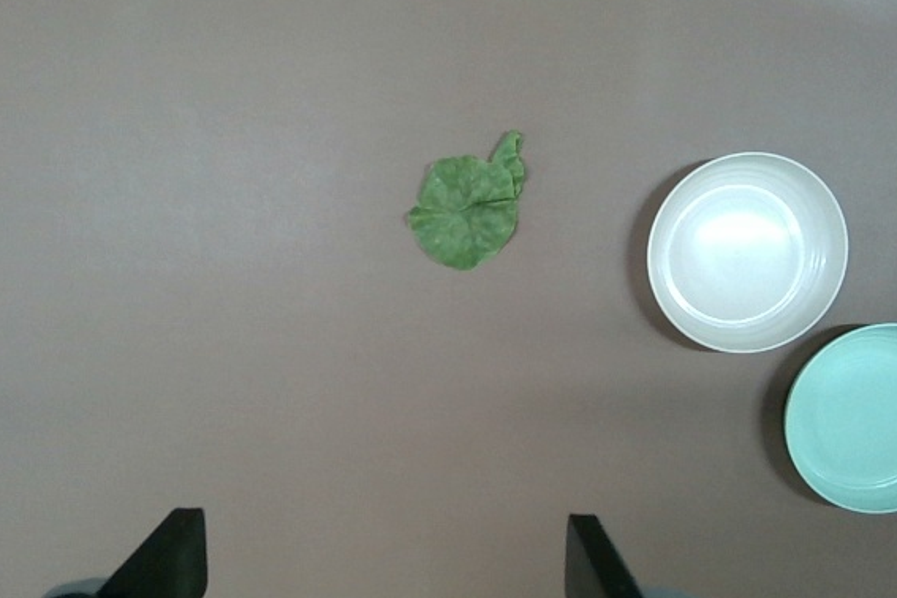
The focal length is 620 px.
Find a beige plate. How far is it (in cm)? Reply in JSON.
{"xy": [749, 253], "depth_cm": 61.7}
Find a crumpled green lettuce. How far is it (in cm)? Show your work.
Location: (469, 209)
Edges: (412, 230), (523, 188)
Size in pixels = √((523 - 412)² + (230 - 188)²) = 119 px
True size ≈ 12.0 cm
Depth = focal length · true size / size in pixels = 620 · 12.0 / 119 = 62.5 cm
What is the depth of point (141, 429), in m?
0.652
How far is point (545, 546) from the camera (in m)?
0.661
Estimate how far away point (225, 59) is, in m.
0.611
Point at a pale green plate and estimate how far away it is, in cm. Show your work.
Location: (864, 418)
Edges: (855, 329), (855, 511)
Size in pixels = 511 - 329 = 182 px
True size ≈ 19.1 cm
Depth = focal length · true size / size in pixels = 620 · 19.1 / 182 = 65.1 cm
